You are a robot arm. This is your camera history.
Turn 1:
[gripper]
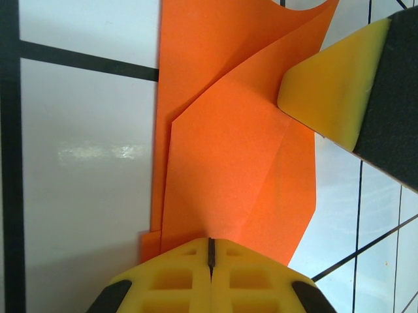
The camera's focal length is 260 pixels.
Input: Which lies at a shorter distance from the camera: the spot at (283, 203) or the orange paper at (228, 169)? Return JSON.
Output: {"result": "orange paper at (228, 169)"}
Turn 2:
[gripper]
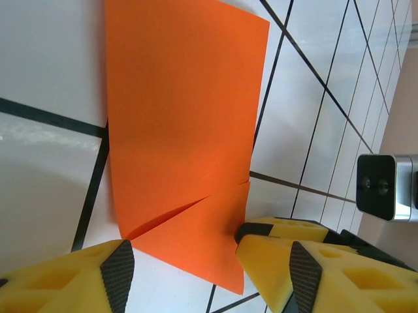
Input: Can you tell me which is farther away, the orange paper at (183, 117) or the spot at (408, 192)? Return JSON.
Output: {"result": "spot at (408, 192)"}
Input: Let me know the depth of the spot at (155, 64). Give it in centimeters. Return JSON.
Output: {"result_cm": 10.2}
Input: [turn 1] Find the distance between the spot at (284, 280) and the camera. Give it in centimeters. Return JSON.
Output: {"result_cm": 6.4}
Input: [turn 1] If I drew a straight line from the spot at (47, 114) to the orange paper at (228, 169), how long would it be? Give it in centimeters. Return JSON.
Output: {"result_cm": 6.2}
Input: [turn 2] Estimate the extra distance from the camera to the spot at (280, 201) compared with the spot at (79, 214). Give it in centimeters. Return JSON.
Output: {"result_cm": 12.7}
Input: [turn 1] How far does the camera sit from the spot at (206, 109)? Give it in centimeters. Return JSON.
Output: {"result_cm": 9.0}
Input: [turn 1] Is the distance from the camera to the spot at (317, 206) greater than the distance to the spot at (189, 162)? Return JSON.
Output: {"result": true}
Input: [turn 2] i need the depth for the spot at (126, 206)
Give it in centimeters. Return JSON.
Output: {"result_cm": 10.6}
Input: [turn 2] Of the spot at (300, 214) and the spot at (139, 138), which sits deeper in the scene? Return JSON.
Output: {"result": "spot at (300, 214)"}
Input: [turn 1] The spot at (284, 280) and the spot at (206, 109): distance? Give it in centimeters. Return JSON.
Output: {"result_cm": 5.8}
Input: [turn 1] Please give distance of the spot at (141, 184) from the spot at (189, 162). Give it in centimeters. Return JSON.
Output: {"result_cm": 1.8}
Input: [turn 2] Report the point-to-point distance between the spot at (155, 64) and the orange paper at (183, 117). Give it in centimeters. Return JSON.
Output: {"result_cm": 2.7}
